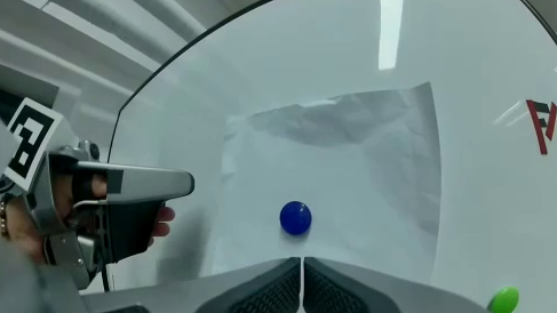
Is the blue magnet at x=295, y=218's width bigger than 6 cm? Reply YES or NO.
NO
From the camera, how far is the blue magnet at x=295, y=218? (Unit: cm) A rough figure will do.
14 cm
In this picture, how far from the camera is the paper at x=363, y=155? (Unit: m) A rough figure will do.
0.14 m
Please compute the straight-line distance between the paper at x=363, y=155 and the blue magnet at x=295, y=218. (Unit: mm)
77 mm
